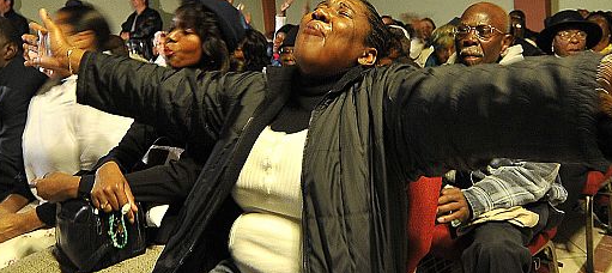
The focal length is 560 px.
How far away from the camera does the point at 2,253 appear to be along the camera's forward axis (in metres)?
1.86

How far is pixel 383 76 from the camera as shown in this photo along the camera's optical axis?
1.10 meters

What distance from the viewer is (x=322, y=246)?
3.34 ft

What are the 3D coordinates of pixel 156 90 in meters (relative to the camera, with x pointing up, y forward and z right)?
(0.11, 1.42, -0.37)

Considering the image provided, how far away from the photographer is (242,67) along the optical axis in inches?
84.2

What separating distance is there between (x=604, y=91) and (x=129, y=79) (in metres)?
1.09

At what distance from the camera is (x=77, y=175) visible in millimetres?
1808

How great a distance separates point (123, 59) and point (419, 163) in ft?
2.77

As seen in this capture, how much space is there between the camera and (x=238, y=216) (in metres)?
1.29

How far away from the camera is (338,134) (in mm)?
1072

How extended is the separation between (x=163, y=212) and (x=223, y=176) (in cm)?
56

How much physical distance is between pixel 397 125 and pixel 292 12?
911 cm

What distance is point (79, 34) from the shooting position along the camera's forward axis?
6.01ft

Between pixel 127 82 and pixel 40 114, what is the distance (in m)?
0.75

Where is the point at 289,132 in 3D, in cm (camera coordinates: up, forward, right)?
(1, 123, -3)

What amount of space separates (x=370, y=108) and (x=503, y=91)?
11.9 inches

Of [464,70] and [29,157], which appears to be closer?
[464,70]

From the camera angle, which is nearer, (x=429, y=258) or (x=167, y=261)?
(x=167, y=261)

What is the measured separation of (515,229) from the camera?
5.93 ft

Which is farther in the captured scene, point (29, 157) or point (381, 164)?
point (29, 157)

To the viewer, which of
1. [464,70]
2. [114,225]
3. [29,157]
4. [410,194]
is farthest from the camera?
[29,157]

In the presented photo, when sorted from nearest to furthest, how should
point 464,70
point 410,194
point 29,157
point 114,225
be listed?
point 464,70 → point 410,194 → point 114,225 → point 29,157

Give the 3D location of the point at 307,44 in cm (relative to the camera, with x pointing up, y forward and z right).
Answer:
(20, 126, 0)
